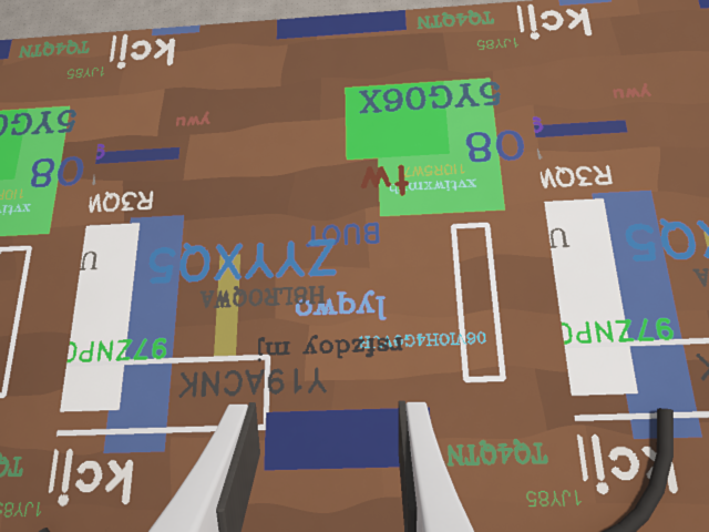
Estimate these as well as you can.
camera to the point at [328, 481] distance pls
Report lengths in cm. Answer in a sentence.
The point at [328, 481] has a depth from the camera of 27.7 cm.
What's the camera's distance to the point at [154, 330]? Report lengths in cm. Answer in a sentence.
Along the camera's viewing axis, the point at [154, 330] is 30.8 cm out.
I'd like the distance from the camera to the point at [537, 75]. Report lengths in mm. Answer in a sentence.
The z-distance from the camera to the point at [537, 75] is 341 mm.
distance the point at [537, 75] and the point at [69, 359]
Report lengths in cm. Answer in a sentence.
A straight line from the point at [537, 75] to the point at [69, 359] would be 28.7 cm long.
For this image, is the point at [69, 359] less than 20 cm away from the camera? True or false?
False
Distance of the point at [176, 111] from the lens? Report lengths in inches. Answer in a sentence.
The point at [176, 111] has a depth from the camera of 13.9 in.
